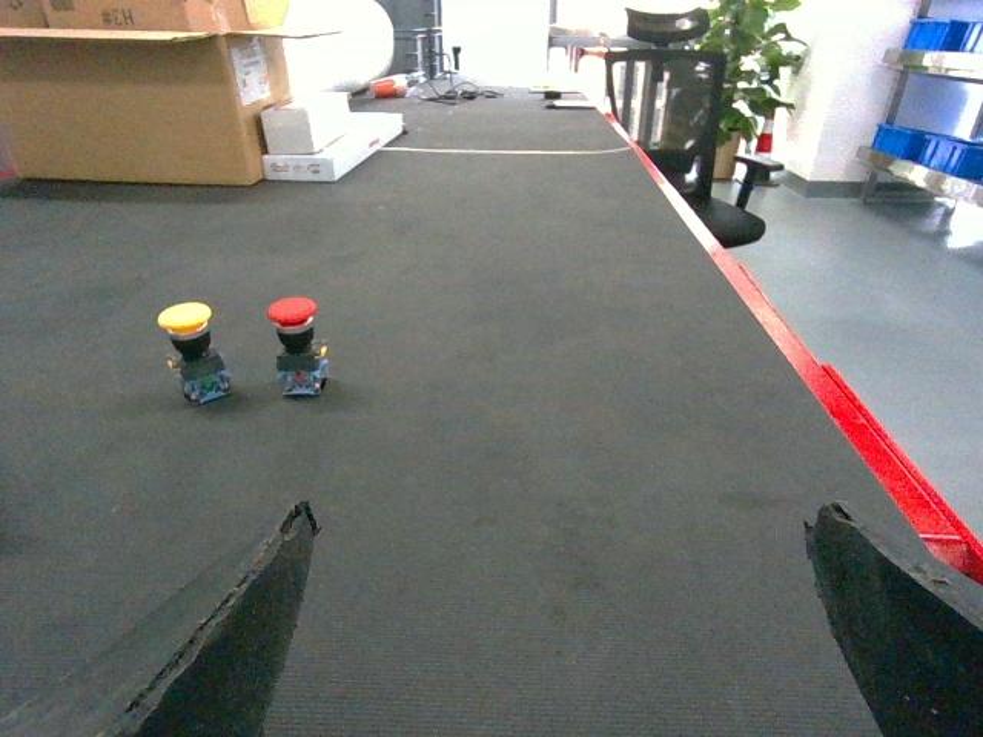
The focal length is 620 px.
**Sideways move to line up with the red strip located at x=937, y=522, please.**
right: 28.0 centimeters

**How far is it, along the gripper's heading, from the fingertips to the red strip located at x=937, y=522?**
23.4 centimeters

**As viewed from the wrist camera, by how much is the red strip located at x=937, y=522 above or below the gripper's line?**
down: 21.6 centimeters

